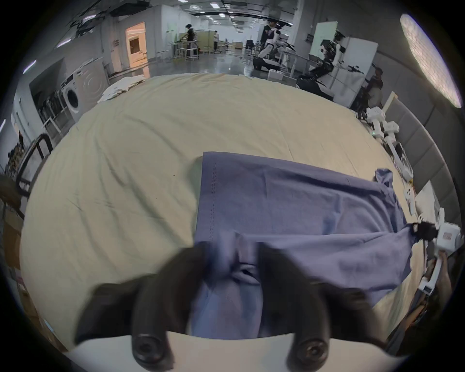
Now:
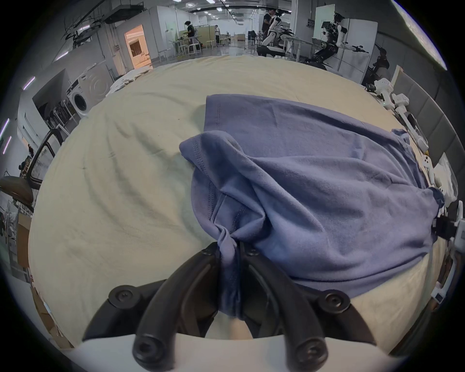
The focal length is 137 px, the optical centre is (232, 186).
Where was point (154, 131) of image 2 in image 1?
[150, 187]
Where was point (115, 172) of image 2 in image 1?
[117, 228]
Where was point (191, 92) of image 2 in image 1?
[185, 134]
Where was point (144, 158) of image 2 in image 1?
[145, 221]
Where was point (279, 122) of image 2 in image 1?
[269, 193]
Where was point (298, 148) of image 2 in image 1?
[282, 220]
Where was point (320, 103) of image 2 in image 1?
[311, 152]
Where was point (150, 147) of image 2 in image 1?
[149, 208]
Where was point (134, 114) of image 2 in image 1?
[127, 152]
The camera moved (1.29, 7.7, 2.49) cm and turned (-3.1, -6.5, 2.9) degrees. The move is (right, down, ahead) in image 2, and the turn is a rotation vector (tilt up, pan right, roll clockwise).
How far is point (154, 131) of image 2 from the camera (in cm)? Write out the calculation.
Match in image 1: (150, 187)
Lens distortion: too large to triangulate
Depth by eye ≈ 16.8 cm
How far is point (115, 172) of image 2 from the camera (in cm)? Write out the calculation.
Match in image 1: (117, 228)
Lens distortion: too large to triangulate
Depth by eye ≈ 13.7 cm
